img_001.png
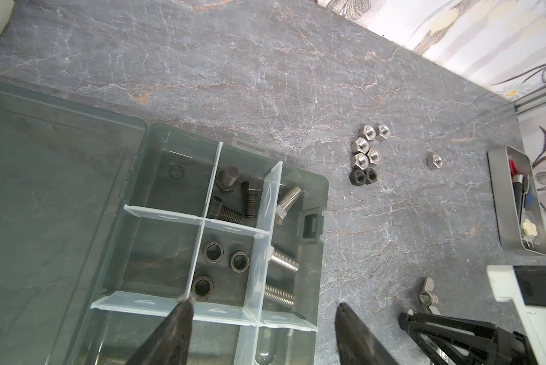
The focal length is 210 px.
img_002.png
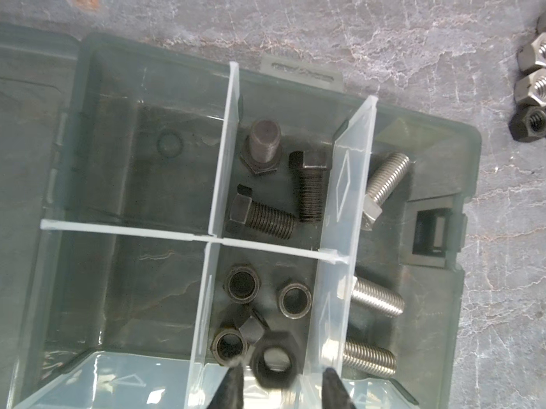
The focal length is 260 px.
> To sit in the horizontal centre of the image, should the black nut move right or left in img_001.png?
left
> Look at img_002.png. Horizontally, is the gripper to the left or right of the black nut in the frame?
left
